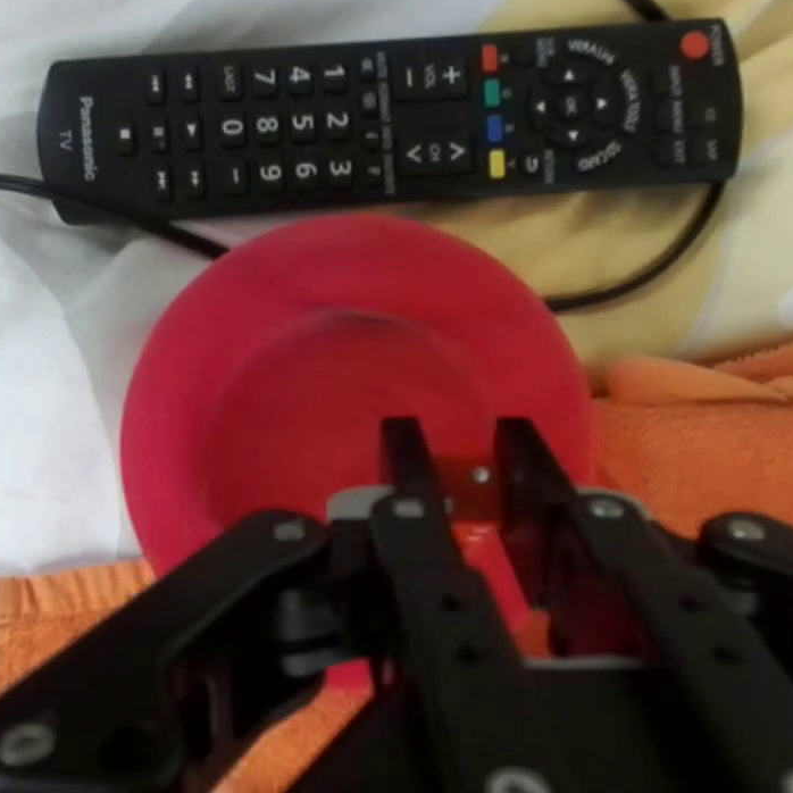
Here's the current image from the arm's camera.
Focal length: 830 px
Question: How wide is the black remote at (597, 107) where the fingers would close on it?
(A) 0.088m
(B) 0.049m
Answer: B

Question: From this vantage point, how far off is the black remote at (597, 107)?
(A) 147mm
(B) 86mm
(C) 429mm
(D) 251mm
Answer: D

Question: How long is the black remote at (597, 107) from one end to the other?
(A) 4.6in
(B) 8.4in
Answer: B

